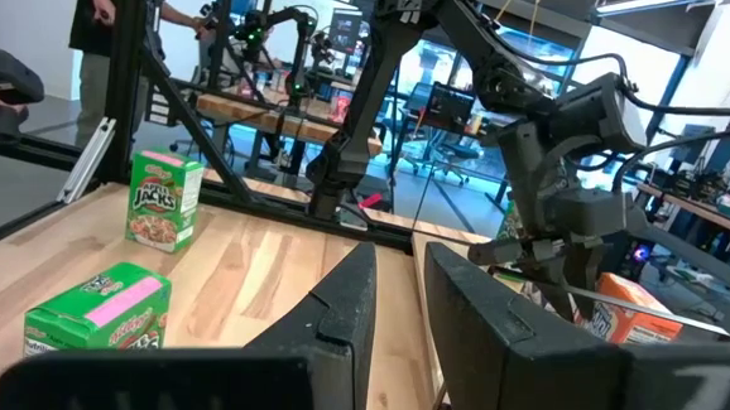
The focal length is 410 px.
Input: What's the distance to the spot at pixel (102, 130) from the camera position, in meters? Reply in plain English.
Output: The camera sees the spot at pixel (102, 130) at a depth of 0.650 meters.
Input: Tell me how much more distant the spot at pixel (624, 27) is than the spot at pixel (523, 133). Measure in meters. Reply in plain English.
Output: The depth of the spot at pixel (624, 27) exceeds that of the spot at pixel (523, 133) by 3.781 meters.
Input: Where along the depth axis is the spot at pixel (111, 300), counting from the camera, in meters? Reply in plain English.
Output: In this image, the depth of the spot at pixel (111, 300) is roughly 0.254 meters.
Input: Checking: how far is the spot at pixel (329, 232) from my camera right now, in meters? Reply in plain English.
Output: The z-distance from the camera to the spot at pixel (329, 232) is 0.751 meters.
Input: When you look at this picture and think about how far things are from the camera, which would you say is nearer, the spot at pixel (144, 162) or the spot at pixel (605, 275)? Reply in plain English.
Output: Between the spot at pixel (144, 162) and the spot at pixel (605, 275), the one closer to the camera is the spot at pixel (605, 275).
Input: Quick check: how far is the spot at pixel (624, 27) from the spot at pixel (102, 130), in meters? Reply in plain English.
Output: The spot at pixel (102, 130) lies at a distance from the spot at pixel (624, 27) of about 5.038 meters.
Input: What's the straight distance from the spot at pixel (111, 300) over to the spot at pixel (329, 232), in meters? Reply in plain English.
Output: The real-world distance between the spot at pixel (111, 300) and the spot at pixel (329, 232) is approximately 0.505 meters.
